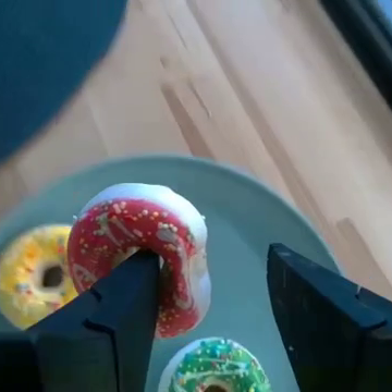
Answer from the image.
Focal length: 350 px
Question: Is the yellow donut near (36, 277) found on the right side of the jaws from the camera's view?
Answer: No.

Question: 0.069 m forward along the gripper axis — would that still leave it short of the yellow donut near (36, 277)?
Answer: No.

Question: How much farther forward along the gripper's pointing direction is the green donut near (209, 369) than the fingertips, in m? Number only.
Answer: 0.025

Question: In the left-right direction, how far is the sage plate near (252, 235) from the fingers, in m?
Answer: right 0.027

Question: How far should the fingers shift up or down, in the wrist frame, to be in line with the green donut near (209, 369), in m?
Answer: down 0.072

Question: How far does the TCP still need to travel forward to reach the level of the sage plate near (252, 235), in m? Number only.
Answer: 0.077

